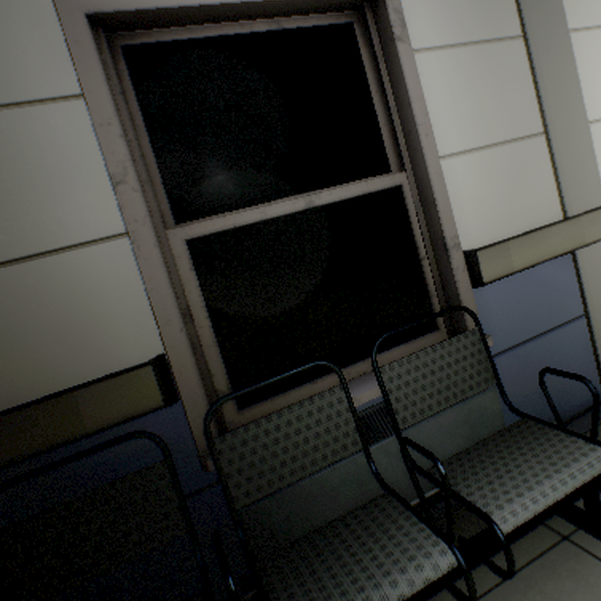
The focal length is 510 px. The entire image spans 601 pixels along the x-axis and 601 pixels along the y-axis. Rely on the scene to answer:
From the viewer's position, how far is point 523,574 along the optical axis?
190cm

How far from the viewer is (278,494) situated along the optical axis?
6.62 ft

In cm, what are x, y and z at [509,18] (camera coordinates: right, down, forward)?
(105, -142, 234)

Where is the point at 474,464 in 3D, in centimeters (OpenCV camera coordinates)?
(65, 60, 185)

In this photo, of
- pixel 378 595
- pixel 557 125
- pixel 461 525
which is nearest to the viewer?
pixel 378 595

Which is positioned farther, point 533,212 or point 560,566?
point 533,212

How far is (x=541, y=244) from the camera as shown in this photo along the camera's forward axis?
2.42 metres

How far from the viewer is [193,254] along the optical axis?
2.12m

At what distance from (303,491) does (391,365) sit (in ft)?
1.92

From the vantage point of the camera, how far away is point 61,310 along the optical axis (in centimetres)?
189

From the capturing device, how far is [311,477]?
2055 millimetres

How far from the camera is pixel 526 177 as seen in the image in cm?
243

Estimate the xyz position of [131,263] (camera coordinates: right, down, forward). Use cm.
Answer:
(-59, -14, 194)

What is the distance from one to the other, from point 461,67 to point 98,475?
7.49 feet

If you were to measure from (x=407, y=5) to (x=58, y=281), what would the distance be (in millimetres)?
1844

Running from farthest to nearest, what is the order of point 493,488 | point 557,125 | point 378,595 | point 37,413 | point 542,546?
1. point 557,125
2. point 542,546
3. point 37,413
4. point 493,488
5. point 378,595

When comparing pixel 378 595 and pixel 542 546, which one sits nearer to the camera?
pixel 378 595

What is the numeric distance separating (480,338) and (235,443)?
1.10 m

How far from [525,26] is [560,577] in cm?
245

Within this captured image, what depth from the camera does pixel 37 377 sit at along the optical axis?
1.89 metres

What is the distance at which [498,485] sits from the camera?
1.68 m

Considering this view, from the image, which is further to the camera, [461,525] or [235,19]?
[461,525]

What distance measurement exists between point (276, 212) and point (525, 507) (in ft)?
4.72
